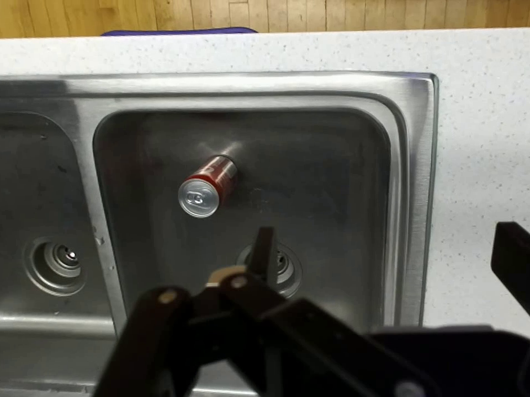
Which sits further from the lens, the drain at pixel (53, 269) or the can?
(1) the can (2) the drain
2

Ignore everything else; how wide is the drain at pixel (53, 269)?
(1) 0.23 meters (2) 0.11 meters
2

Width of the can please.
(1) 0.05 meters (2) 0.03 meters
1

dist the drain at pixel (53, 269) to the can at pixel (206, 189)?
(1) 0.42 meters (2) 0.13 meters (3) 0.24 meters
1

